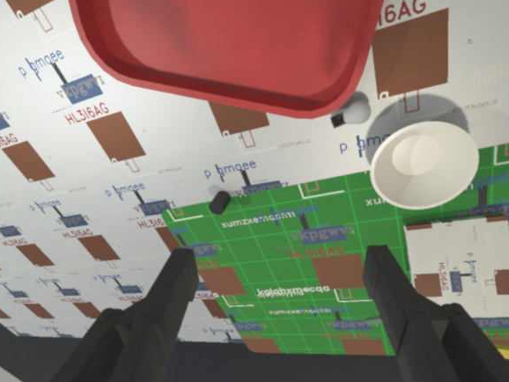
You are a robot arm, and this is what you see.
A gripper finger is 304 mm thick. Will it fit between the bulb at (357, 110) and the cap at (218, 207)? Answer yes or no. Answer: no
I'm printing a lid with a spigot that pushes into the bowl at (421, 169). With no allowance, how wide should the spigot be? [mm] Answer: 80 mm
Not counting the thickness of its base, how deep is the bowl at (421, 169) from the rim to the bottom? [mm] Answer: 28 mm
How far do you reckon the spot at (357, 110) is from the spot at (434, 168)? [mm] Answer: 101 mm
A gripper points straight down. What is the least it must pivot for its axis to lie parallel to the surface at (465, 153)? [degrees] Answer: 31 degrees
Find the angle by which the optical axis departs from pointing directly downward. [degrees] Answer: 36 degrees
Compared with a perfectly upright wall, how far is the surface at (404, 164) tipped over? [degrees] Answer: 90 degrees
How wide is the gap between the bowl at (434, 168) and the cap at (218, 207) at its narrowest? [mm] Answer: 166 mm
